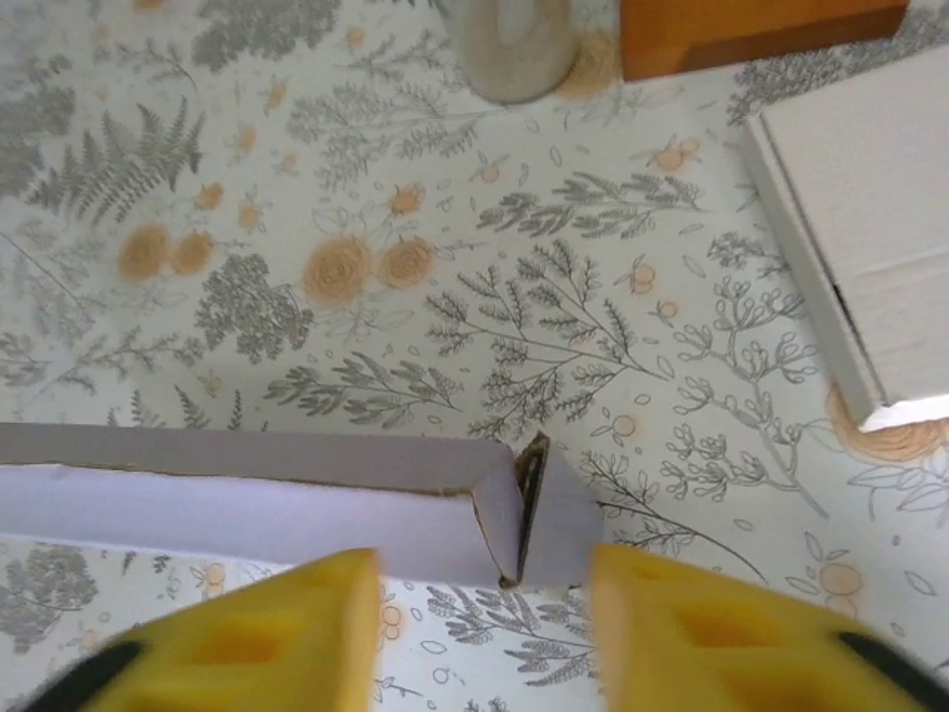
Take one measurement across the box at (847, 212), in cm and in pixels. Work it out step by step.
Actual size ≈ 12.7 cm
Endpoints: (847, 80), (847, 404)
Size in pixels = 404 − 80 = 324 px
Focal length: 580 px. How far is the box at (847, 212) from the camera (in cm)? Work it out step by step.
Distance = focal length × actual size / size in pixels = 580 × 12.7 / 324 = 22.7 cm
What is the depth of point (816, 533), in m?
0.213
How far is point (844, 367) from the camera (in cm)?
21.0
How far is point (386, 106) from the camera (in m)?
0.340
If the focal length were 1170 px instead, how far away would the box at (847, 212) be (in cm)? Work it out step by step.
Distance = focal length × actual size / size in pixels = 1170 × 12.7 / 324 = 45.9 cm
